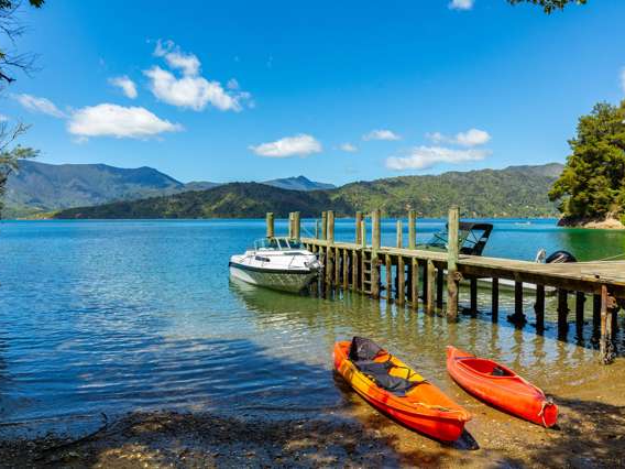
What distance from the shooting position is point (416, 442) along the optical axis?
8.43 metres

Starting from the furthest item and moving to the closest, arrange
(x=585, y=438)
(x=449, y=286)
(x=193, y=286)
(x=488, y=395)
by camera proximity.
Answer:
(x=193, y=286), (x=449, y=286), (x=488, y=395), (x=585, y=438)

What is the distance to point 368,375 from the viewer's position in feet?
33.9

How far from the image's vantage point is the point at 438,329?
57.6 feet

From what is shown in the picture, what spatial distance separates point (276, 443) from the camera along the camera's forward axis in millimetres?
8513

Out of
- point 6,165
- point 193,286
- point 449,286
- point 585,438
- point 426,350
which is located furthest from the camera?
point 193,286

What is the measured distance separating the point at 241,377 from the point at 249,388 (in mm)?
899

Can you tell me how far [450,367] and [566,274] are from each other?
4793mm

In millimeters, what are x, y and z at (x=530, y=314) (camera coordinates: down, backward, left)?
(3592, -20558, -9828)

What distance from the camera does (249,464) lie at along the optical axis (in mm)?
7747

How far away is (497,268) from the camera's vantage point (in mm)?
16195

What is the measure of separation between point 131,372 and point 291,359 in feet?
15.0

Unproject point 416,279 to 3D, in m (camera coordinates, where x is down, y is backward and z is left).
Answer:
(2.09, -21.40, -4.86)

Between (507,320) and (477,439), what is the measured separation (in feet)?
37.3

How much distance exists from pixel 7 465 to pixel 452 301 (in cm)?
1531

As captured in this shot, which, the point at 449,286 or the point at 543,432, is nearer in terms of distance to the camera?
the point at 543,432

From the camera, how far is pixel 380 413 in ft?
31.9

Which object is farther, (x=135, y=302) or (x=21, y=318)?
(x=135, y=302)

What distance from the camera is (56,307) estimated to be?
74.6ft

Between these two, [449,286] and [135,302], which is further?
[135,302]

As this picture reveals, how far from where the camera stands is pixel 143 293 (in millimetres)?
27445

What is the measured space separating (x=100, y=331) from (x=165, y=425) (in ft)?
33.0

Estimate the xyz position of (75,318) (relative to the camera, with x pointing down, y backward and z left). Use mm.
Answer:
(3713, -20307, 10448)
